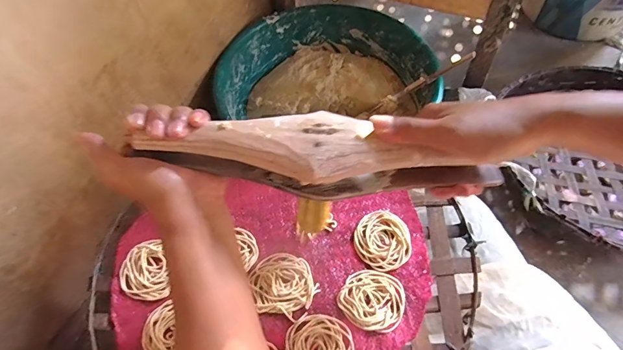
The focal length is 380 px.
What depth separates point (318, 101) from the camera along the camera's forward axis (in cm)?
80.0

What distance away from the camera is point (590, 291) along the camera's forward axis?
0.642 metres

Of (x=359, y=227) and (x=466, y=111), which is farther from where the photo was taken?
(x=359, y=227)

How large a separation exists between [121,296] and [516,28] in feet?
3.715

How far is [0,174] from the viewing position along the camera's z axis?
1.481 feet

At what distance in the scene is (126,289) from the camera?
421mm

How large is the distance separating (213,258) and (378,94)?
0.606 meters

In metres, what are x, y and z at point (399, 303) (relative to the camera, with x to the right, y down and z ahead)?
(0.093, 0.136, 0.401)

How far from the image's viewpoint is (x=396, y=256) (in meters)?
0.429

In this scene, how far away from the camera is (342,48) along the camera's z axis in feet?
3.014

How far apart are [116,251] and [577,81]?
3.253 feet

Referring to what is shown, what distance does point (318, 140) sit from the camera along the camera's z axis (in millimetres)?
296

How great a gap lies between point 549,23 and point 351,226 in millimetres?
955

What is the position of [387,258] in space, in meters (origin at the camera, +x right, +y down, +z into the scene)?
(0.085, 0.094, 0.427)

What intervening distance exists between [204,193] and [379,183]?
15.0cm

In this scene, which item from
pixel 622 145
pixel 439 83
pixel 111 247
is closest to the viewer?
pixel 622 145

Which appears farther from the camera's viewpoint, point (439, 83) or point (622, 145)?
point (439, 83)

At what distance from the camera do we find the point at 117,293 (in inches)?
16.51

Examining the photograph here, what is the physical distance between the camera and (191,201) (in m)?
0.308

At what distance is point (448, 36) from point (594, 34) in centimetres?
37.0

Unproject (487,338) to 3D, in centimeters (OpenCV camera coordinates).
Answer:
(20.1, 18.8, 43.4)

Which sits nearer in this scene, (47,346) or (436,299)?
(436,299)

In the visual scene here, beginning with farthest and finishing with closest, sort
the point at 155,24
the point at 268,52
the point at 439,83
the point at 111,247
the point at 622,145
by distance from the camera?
1. the point at 268,52
2. the point at 439,83
3. the point at 155,24
4. the point at 111,247
5. the point at 622,145
